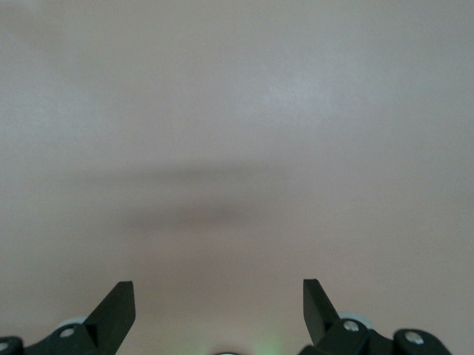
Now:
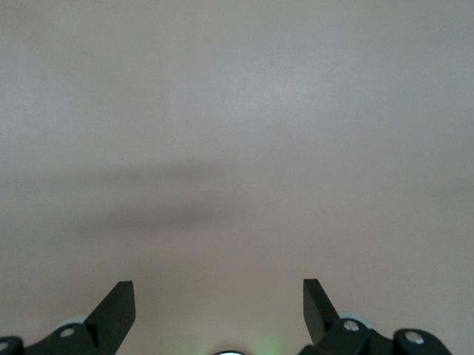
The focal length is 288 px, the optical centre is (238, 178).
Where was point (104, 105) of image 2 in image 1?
[111, 111]
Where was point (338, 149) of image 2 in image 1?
[340, 155]
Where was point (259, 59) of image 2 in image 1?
[259, 65]
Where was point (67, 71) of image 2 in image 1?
[78, 80]
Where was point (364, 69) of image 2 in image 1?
[367, 73]
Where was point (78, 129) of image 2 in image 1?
[88, 134]
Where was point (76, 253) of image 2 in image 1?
[86, 250]
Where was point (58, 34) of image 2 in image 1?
[71, 46]
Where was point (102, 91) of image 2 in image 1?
[110, 98]
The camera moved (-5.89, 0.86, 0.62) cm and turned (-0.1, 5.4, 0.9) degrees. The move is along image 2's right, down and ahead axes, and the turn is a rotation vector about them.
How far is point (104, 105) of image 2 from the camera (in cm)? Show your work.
Match in image 1: (111, 111)
Lens distortion: small
Without the rotation = (111, 111) rotated by (0.1, -5.4, -0.9) degrees = (76, 110)
Disparity in x = 76 − 104 = -28 px
Pixels from centre = 76 − 238 = -162 px
Depth = (focal length × move right − pixels from centre × move ahead) ÷ disparity = (288 × (-5.89) − (-162) × 0.62) ÷ (-28) = (-1696.32 − (-100.44)) ÷ (-28) = -1595.88 ÷ (-28) = 57.0 cm
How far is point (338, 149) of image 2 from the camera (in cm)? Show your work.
Match in image 1: (340, 155)
Lens distortion: small
Without the rotation = (340, 155) rotated by (0.1, -5.4, -0.9) degrees = (310, 154)
Disparity in x = 310 − 338 = -28 px
Pixels from centre = 310 − 238 = 72 px
Depth = (focal length × move right − pixels from centre × move ahead) ÷ disparity = (288 × (-5.89) − 72 × 0.62) ÷ (-28) = (-1696.32 − 44.64) ÷ (-28) = -1740.96 ÷ (-28) = 62.2 cm
